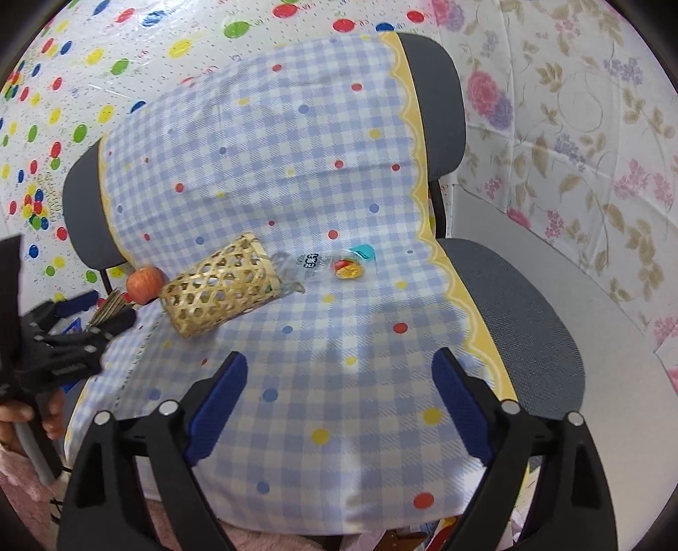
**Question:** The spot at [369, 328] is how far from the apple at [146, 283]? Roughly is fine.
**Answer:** 40 centimeters

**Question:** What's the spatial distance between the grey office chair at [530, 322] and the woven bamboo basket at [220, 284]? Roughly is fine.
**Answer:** 33 centimeters

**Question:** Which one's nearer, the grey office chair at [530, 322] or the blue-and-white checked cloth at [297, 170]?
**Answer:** the grey office chair

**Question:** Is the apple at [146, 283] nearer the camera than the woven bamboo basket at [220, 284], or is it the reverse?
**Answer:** the woven bamboo basket

